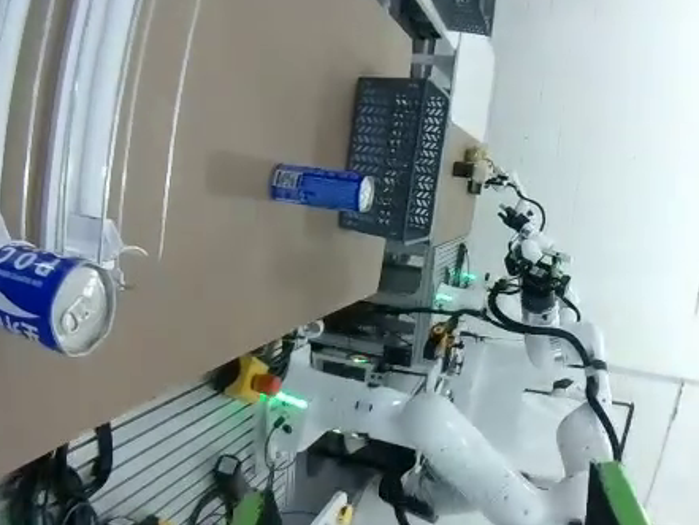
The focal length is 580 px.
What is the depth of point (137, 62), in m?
0.441
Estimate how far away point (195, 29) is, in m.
0.508
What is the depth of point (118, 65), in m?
0.413
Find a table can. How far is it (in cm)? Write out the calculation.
Position in the image: (320, 186)
Endpoints: (269, 182), (373, 194)
Size in the image = √((373 - 269)² + (194 - 182)²) = 105 px
Real size ≈ 14.3 cm
Distance from the camera = focal length · real size / size in the image = 580 · 14.3 / 105 = 79.0 cm
